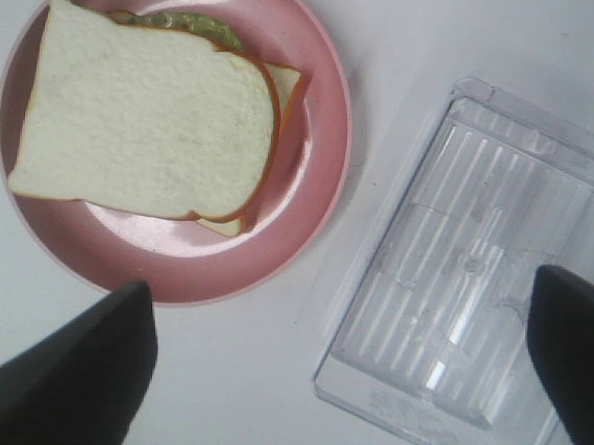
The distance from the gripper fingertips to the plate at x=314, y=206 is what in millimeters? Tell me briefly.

The plate at x=314, y=206 is located 191 millimeters from the end effector's fingertips.

